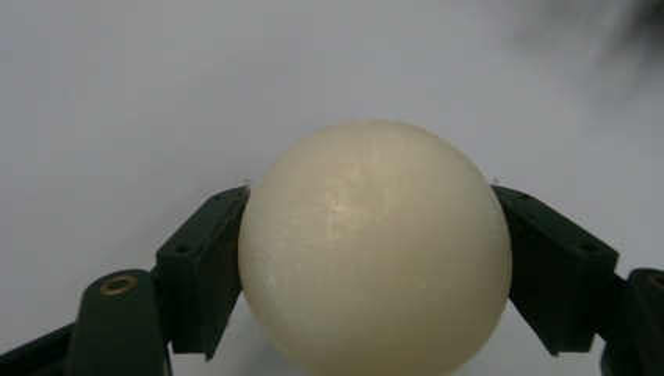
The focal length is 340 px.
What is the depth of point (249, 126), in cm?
17.1
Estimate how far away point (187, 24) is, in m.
0.195
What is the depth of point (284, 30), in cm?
19.6
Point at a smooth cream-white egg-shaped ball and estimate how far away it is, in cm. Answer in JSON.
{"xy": [376, 253], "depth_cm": 6.9}
